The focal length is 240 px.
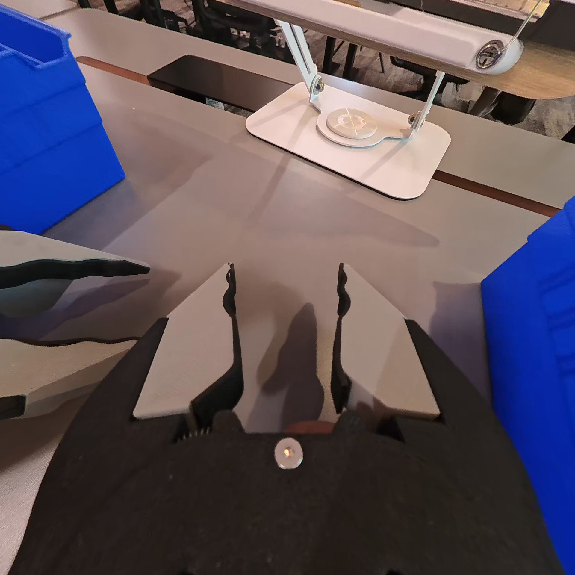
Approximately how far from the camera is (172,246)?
8.01 inches

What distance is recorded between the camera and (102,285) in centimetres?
18.2

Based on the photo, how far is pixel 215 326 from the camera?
8.7 centimetres

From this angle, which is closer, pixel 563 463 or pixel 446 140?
pixel 563 463

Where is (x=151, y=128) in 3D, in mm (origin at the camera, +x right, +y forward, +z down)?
(-160, 283, -187)

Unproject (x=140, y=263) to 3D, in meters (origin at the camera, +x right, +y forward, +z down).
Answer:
(-0.101, 0.167, -0.017)

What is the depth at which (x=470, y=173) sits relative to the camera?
0.915 feet

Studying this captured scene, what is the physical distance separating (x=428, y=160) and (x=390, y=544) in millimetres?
340

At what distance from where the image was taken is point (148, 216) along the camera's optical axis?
217 millimetres

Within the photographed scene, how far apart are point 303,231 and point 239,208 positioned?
6.6 centimetres

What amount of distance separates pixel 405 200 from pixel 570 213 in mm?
130

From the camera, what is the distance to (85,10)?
0.445 meters

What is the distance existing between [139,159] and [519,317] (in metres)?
0.355

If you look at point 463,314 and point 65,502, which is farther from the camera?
point 463,314

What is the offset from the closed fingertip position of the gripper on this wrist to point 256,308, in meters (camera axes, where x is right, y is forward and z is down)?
(-0.023, 0.029, 0.031)

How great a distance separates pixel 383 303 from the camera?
0.100 metres

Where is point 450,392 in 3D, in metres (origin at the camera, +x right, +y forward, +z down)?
(0.045, 0.066, 0.029)

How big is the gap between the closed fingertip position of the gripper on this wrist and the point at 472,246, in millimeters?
189

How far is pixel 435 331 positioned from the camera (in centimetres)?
18.1

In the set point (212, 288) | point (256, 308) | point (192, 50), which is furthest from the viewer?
point (192, 50)

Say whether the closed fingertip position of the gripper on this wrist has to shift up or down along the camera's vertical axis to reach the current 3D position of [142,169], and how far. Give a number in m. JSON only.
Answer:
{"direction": "up", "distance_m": 0.106}

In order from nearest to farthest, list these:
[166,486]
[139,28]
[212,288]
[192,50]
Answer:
[166,486] → [212,288] → [192,50] → [139,28]

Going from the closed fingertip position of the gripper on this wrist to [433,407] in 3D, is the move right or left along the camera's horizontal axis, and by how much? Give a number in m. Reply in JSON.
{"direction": "right", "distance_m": 0.038}

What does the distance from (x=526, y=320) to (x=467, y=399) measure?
12.8cm

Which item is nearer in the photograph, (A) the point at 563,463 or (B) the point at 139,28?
(A) the point at 563,463

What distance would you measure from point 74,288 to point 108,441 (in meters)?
0.175

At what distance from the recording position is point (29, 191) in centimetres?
17.8
